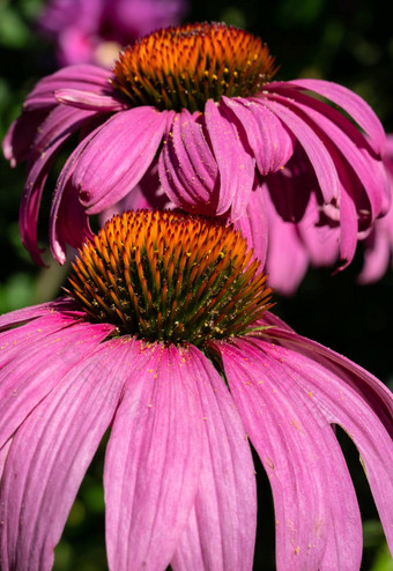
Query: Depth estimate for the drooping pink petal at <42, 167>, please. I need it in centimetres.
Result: 22.7 cm.
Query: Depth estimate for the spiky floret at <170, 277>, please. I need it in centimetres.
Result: 20.7 cm.
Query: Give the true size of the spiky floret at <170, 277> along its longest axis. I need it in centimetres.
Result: 3.4 cm.
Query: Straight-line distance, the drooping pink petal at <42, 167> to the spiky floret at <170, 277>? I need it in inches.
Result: 1.5 in.
